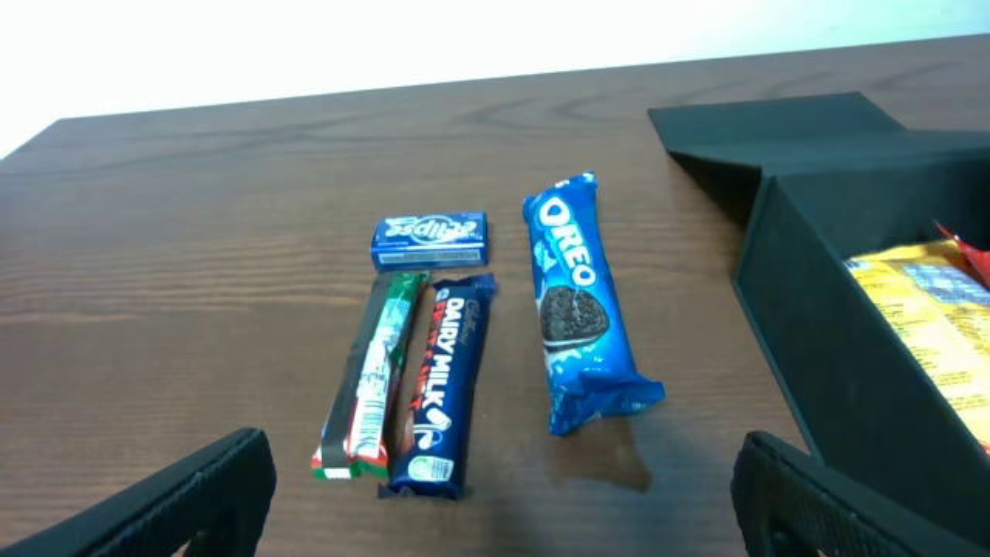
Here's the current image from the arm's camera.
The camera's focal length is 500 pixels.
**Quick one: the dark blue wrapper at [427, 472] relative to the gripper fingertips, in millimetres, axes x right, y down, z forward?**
(-31, 52, 128)

